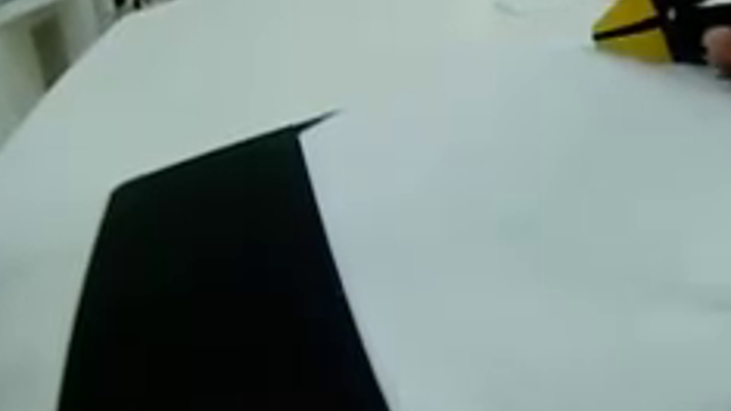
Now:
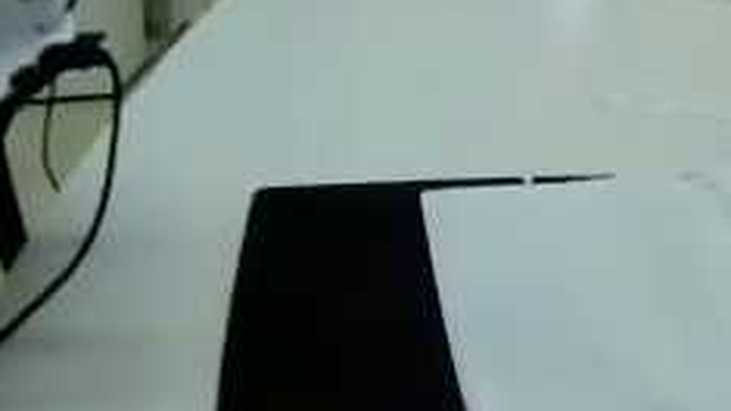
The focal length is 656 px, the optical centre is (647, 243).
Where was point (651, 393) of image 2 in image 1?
[643, 269]
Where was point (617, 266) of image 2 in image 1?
[557, 138]
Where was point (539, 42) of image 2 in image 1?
out of view
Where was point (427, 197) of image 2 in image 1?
[307, 136]
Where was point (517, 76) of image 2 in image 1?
[409, 9]
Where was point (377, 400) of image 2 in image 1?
[249, 379]
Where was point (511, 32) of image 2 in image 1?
out of view
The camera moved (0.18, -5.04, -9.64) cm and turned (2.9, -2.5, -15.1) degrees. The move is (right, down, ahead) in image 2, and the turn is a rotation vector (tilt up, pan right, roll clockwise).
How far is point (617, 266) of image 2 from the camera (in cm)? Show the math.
Same point in image 1: (557, 138)
Lens distortion: small
With the camera's turn undone = (557, 138) rotated by (-2.9, 2.5, 15.1) degrees = (612, 156)
Disparity in y = 156 - 266 = -110 px
Pixels from centre = 156 - 243 = -87 px
Depth = (focal length · move down - pixels from centre · move ahead) / disparity = (656 · (-5.04) - (-87) · (-9.64)) / (-110) = (-3306.24 - 838.68) / (-110) = -4144.92 / (-110) = 37.7 cm
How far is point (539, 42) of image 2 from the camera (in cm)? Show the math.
Same point in image 1: out of view, so can't triangulate
Estimated depth ≈ 72.9 cm
